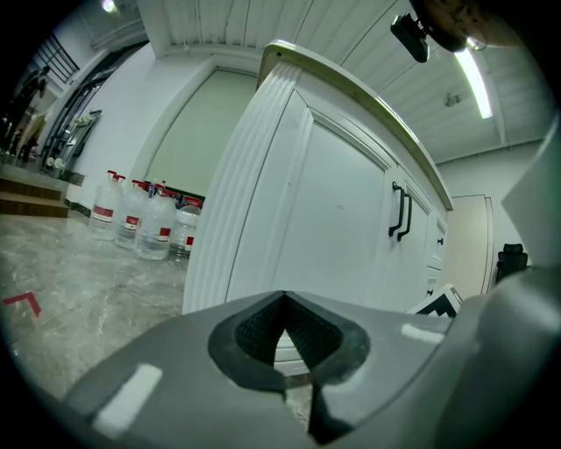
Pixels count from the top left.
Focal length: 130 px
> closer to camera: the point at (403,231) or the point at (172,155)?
point at (403,231)
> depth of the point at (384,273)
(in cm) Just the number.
22.6
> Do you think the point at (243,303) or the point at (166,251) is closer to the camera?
point at (243,303)
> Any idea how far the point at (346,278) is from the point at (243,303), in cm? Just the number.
17.9
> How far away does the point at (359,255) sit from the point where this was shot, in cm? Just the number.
20.5
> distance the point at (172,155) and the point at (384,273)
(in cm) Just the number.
188.7
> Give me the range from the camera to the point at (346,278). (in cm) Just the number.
19.6
